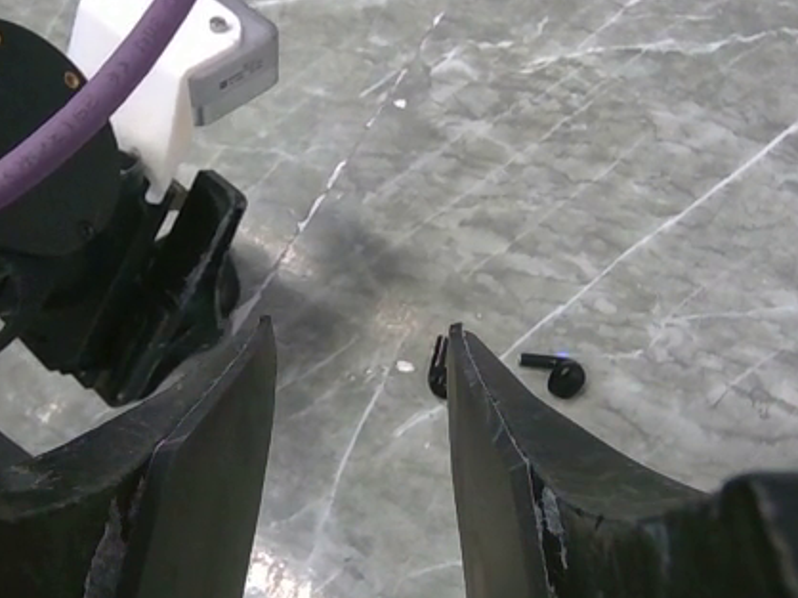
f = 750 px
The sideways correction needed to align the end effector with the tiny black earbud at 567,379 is 8.7 centimetres to the right.
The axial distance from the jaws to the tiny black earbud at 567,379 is 9.3 centimetres.
